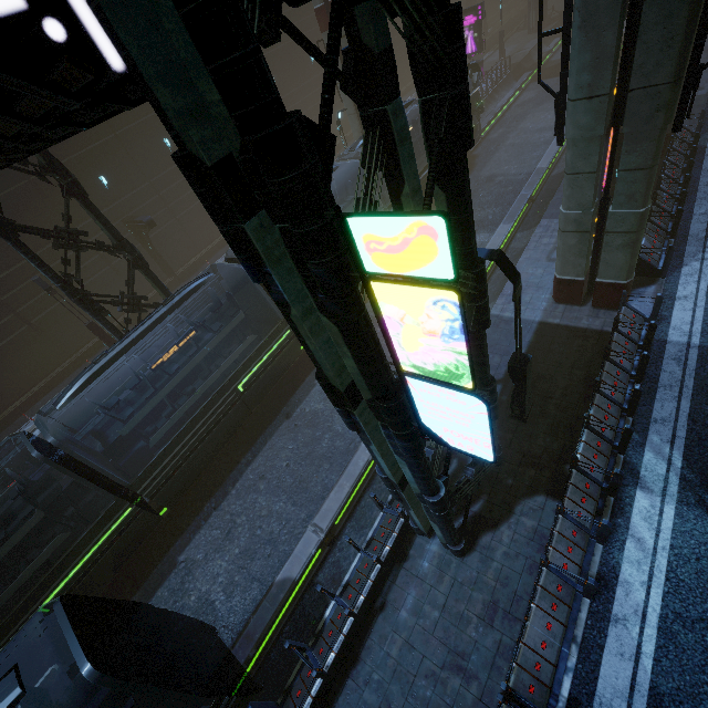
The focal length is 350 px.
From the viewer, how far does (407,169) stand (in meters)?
4.84

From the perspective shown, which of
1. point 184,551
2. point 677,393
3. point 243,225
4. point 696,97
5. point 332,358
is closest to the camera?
point 243,225

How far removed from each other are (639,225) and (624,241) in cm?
58

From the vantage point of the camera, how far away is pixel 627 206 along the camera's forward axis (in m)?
9.71

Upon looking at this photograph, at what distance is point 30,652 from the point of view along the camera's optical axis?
33.2 ft

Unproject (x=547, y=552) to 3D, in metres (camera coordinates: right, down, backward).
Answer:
(4.06, 4.18, -7.45)

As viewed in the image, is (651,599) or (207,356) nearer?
(651,599)

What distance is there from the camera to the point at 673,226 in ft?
42.7

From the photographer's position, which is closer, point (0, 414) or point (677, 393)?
point (677, 393)

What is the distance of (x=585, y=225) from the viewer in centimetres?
1060

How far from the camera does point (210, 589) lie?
11391 mm

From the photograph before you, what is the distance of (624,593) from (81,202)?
63.1 ft

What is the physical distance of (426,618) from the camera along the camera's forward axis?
8.16 meters

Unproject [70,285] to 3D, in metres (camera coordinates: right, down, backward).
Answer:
(-10.11, -2.42, -12.62)

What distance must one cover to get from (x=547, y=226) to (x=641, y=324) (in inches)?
321

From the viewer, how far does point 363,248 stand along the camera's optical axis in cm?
266

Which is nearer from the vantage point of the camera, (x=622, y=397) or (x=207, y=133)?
(x=207, y=133)

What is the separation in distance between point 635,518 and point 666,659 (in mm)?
2549

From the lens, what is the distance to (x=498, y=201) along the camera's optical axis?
21328mm

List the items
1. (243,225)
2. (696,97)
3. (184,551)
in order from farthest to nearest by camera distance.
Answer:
(696,97), (184,551), (243,225)

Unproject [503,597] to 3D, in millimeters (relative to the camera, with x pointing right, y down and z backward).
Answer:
(3369, 5483, -7957)

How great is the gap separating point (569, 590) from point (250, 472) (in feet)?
35.4

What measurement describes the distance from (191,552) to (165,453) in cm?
375
